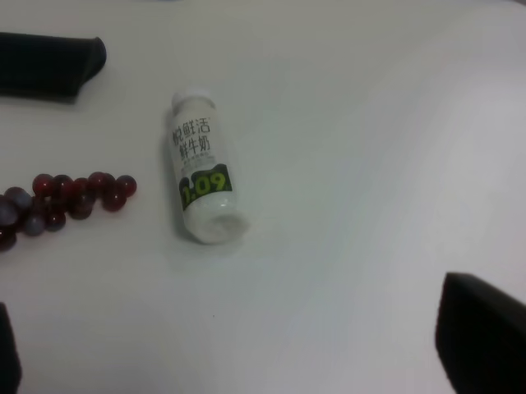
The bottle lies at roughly 383 millimeters from the camera.
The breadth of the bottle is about 44 millimeters.
